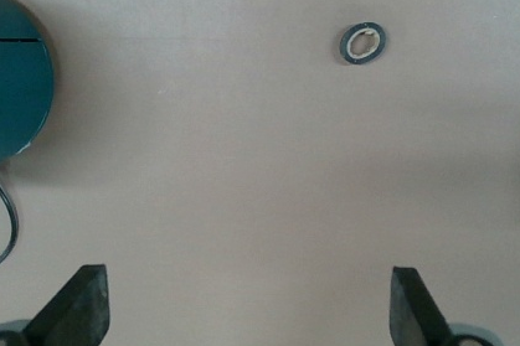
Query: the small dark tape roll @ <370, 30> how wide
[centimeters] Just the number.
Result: 5.6
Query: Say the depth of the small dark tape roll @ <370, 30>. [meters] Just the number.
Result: 0.597
